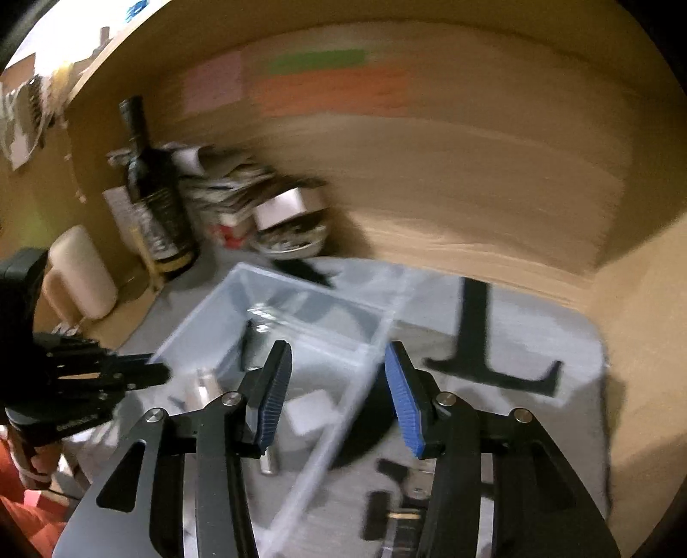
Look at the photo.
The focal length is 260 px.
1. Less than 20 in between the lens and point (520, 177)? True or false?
True
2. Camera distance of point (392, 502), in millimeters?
150 mm
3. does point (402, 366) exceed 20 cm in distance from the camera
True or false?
False
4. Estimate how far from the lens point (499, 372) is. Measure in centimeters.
23 cm
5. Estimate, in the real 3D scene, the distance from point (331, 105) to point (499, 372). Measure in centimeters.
37 cm
